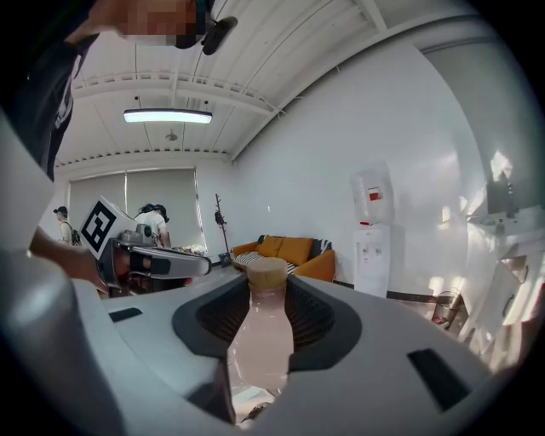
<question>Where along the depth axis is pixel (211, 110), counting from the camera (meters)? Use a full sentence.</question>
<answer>From the viewpoint of this photo, pixel (211, 110) is 1.625 meters away.</answer>
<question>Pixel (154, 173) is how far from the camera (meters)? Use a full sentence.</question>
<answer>Pixel (154, 173) appears at a camera distance of 2.357 meters.</answer>
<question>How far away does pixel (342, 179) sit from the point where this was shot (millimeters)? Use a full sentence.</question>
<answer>From the lens, pixel (342, 179) is about 1318 millimeters away.</answer>
